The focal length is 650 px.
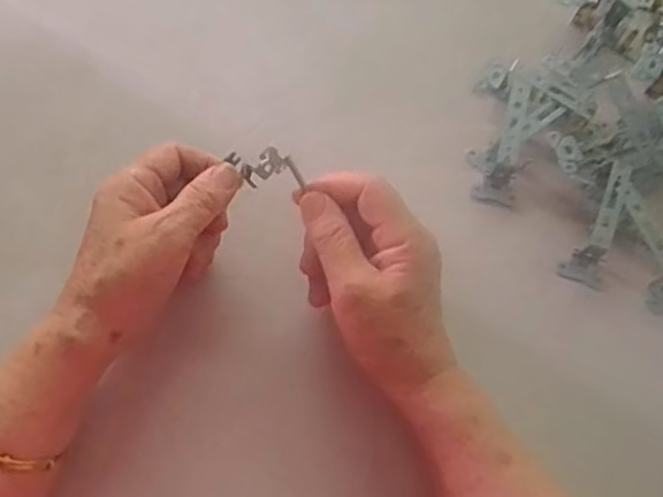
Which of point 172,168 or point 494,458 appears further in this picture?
point 172,168

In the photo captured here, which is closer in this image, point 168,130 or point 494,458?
point 494,458

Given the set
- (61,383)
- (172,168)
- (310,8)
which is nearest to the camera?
(61,383)

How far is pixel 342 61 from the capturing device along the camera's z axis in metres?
0.50

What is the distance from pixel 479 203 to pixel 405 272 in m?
0.14

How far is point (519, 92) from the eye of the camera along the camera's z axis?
1.576 feet

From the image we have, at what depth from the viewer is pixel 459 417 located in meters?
0.36

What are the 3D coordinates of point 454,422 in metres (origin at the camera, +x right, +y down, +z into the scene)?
(0.069, 0.098, 0.359)

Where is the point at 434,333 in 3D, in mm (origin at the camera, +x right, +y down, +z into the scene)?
(59, 49, 371)

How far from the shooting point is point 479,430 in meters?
0.36

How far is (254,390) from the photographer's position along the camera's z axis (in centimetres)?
42.4

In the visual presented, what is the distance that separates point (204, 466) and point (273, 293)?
12.0 cm

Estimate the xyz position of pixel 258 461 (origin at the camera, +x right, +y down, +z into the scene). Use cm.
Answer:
(-4.7, 13.8, 41.2)

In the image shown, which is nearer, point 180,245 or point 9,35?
point 180,245

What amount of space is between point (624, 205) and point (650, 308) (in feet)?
0.25

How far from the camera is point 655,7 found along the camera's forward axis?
0.53m

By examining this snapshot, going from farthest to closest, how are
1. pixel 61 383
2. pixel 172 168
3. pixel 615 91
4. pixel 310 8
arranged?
1. pixel 310 8
2. pixel 615 91
3. pixel 172 168
4. pixel 61 383

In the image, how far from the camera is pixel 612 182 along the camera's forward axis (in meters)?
0.46

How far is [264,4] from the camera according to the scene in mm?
521

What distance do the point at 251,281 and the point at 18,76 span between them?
0.24 metres

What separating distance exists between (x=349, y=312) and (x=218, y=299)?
0.11m

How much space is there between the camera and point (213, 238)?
41.9cm
